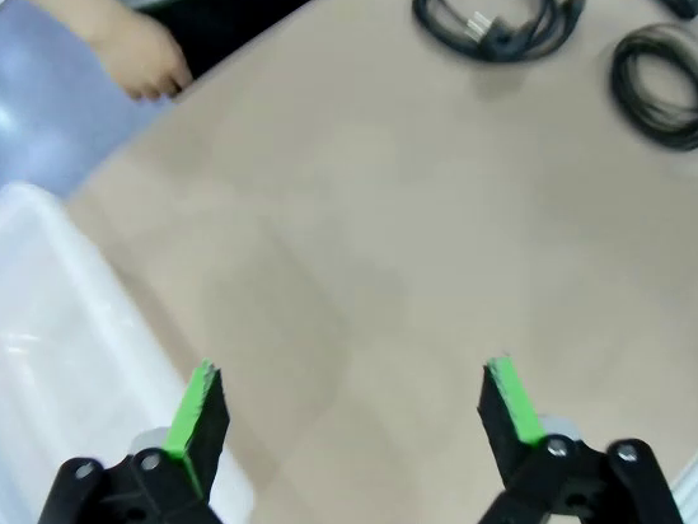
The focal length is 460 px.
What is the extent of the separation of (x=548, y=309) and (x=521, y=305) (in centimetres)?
2.3

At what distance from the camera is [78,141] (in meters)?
1.53

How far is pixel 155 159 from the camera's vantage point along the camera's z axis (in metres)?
0.42

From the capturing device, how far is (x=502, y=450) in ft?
0.40

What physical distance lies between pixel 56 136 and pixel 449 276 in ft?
5.95

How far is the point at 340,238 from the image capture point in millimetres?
383

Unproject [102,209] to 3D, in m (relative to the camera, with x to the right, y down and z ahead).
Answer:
(-0.249, -0.052, 0.418)

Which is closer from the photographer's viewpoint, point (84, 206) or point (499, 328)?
point (499, 328)

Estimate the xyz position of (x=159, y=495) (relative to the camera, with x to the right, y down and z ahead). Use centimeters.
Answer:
(-4.2, 5.2, 8.8)

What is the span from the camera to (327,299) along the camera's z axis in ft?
1.23

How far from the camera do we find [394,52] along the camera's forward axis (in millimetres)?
419

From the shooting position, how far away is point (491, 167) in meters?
0.38

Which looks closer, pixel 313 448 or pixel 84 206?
pixel 313 448

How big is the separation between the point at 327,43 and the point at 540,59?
0.22 metres

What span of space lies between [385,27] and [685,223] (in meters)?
0.35

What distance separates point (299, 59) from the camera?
1.409 ft

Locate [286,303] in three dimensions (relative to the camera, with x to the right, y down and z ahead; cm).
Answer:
(-5.1, 3.4, 37.6)

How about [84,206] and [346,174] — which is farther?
[84,206]

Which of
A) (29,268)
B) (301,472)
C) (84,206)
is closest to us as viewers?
(301,472)

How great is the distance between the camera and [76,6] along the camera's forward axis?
1.185 feet

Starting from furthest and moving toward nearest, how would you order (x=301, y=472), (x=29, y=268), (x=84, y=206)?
1. (x=84, y=206)
2. (x=29, y=268)
3. (x=301, y=472)

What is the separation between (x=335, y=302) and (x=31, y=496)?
1.091 ft

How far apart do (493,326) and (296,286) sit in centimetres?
16.3
